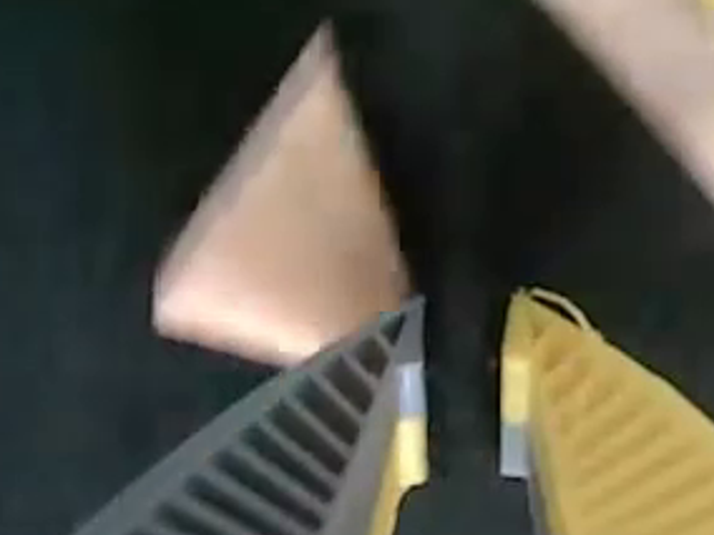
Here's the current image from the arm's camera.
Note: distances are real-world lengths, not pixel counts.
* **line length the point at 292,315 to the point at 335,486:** 3.0 centimetres
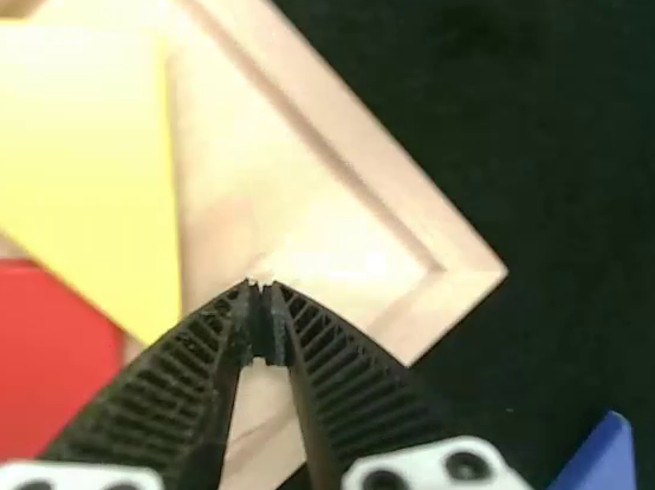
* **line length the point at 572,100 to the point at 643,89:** 1.8 centimetres
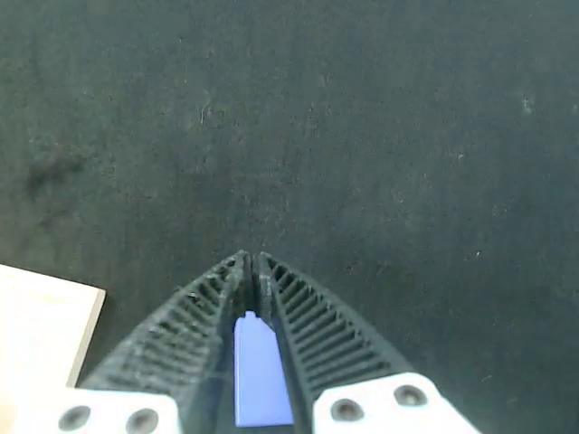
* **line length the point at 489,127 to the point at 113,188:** 18.2 centimetres
